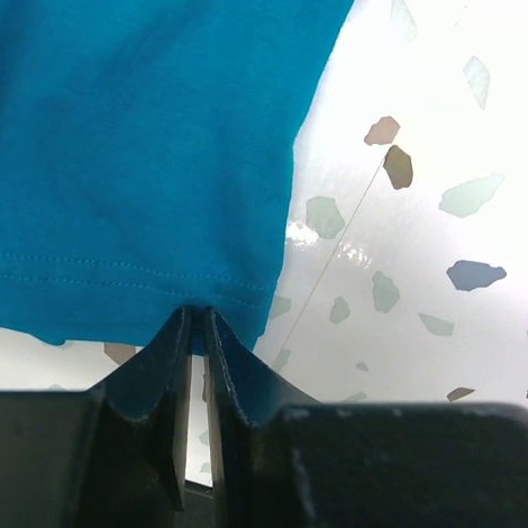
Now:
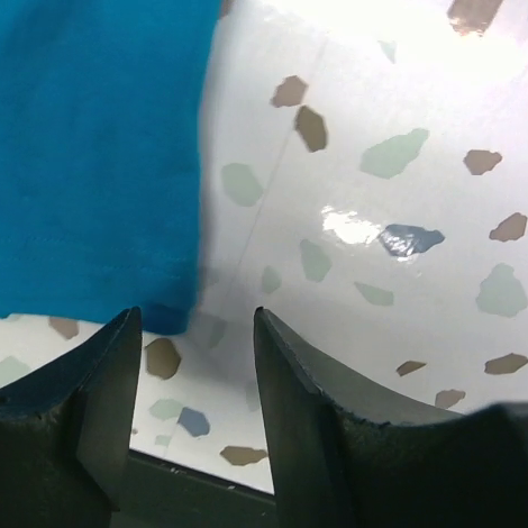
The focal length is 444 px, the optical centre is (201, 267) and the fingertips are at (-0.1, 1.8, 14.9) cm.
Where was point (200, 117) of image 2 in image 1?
[296, 148]
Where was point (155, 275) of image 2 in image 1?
[229, 303]
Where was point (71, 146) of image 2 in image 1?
[159, 169]
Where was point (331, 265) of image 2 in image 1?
[400, 297]
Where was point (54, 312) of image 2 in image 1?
[113, 339]
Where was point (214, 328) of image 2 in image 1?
[277, 356]
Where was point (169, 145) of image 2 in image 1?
[261, 175]
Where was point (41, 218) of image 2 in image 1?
[114, 241]
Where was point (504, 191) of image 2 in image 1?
out of view
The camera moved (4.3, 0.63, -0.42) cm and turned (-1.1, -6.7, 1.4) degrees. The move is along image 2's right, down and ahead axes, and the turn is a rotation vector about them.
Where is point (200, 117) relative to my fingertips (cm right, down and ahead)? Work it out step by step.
Same point in image 1: (296, 148)
Lens distortion: small
With the camera's turn undone = (296, 148) rotated by (1.1, 6.7, -1.4) degrees = (349, 132)
Disparity in x = 349 − 200 = 149 px
Pixels from centre = 349 − 201 = 148 px
Depth = (focal length × move right − pixels from centre × move ahead) ÷ disparity = (444 × 4.3 − 148 × (-0.42)) ÷ 149 = (1909.2 − (-62.16)) ÷ 149 = 1971.36 ÷ 149 = 13.2 cm
Right of the camera = (x − centre x) × depth ÷ focal length = (200 − 201) × 13.2 ÷ 444 = 0.0 cm
Down from the camera = (y − centre y) × depth ÷ focal length = (117 − 267) × 13.2 ÷ 444 = -4.5 cm
Offset = (right, down, depth) − fingertips = (0.0, -4.5, 13.2) − (-0.1, 1.8, 14.9) = (0.1, -6.3, -1.7) cm
Between the fingers? no
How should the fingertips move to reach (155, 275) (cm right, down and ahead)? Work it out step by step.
Same point in image 1: (229, 303)
Lens distortion: small
With the camera's turn undone = (229, 303) rotated by (1.1, 6.7, -1.4) degrees = (282, 294)
Disparity in x = 282 − 155 = 127 px
Pixels from centre = 282 − 201 = 81 px
Depth = (focal length × move right − pixels from centre × move ahead) ÷ disparity = (444 × 4.3 − 81 × (-0.42)) ÷ 127 = (1909.2 − (-34.02)) ÷ 127 = 1943.22 ÷ 127 = 15.3 cm
Right of the camera = (x − centre x) × depth ÷ focal length = (155 − 201) × 15.3 ÷ 444 = -1.6 cm
Down from the camera = (y − centre y) × depth ÷ focal length = (275 − 267) × 15.3 ÷ 444 = 0.3 cm
Offset = (right, down, depth) − fingertips = (-1.6, 0.3, 15.3) − (-0.1, 1.8, 14.9) = (-1.5, -1.5, 0.4) cm
Between the fingers? maybe
